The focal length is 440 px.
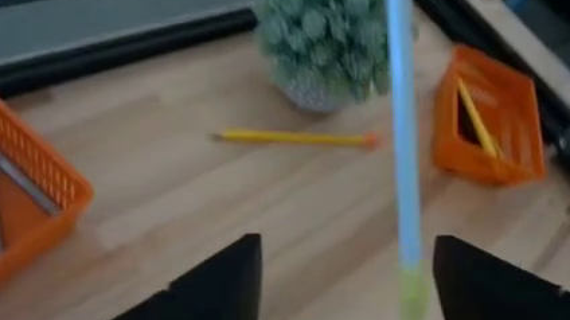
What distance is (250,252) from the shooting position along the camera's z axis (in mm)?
93

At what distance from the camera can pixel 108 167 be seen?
0.363 metres

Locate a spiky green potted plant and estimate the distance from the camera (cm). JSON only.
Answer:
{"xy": [326, 19], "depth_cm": 36.1}

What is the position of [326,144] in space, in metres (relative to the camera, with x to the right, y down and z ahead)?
(0.042, -0.015, 0.444)

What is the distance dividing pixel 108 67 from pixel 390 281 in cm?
32.1

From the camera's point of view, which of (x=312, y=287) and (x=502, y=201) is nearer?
(x=312, y=287)

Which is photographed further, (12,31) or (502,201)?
(12,31)

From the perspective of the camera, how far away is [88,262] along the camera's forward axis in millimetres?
320

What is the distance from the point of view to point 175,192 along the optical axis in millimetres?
368

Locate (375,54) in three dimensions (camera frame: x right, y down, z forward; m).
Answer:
(0.078, -0.091, 0.375)

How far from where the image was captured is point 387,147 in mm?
466

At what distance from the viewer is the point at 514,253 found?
1.448 ft

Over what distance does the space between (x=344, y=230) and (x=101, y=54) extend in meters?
0.268

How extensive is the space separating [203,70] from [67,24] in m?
1.247

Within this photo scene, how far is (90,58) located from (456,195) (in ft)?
1.253

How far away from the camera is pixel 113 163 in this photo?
366mm

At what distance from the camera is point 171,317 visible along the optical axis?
0.065 meters

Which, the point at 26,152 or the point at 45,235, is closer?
the point at 45,235
